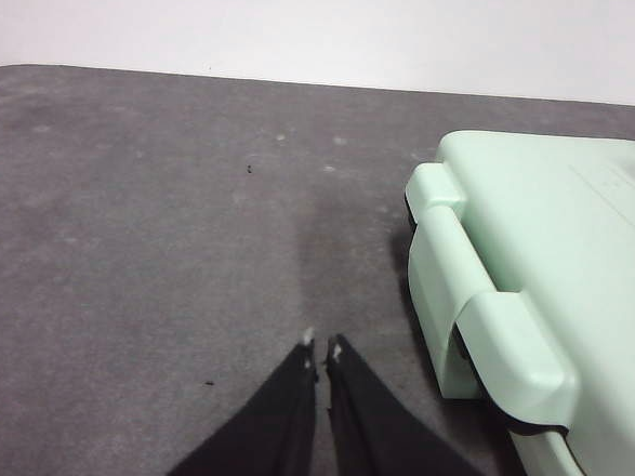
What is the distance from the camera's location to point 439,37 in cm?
66.0

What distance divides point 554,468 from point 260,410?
0.141 metres

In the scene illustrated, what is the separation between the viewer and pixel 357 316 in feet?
0.992

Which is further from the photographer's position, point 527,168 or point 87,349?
point 527,168

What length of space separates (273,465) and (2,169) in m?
0.436

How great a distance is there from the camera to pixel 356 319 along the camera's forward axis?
299 millimetres

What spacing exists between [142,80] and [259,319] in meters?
0.467

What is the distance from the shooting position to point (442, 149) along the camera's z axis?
325 millimetres

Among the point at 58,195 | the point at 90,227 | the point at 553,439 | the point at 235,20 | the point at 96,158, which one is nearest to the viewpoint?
the point at 553,439

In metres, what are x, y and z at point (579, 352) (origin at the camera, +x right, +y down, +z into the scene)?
(0.093, 0.040, 0.174)

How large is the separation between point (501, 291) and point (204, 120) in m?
0.410

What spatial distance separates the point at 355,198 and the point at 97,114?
0.301 m

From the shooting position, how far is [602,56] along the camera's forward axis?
687 mm

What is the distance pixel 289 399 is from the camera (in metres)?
0.089

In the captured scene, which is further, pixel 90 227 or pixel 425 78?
pixel 425 78

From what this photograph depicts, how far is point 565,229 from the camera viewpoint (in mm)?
236

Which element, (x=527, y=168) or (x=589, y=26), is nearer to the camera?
(x=527, y=168)

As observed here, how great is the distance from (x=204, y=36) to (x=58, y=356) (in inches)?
19.76

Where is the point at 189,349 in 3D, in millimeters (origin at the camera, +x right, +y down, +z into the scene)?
(-69, 61, 269)

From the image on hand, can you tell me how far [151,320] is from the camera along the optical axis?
0.284 m

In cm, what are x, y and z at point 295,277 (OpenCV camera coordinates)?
(-1.4, 2.6, 32.8)

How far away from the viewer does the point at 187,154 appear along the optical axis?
46.7cm

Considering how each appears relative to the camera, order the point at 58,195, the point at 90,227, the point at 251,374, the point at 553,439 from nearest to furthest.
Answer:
the point at 553,439 < the point at 251,374 < the point at 90,227 < the point at 58,195
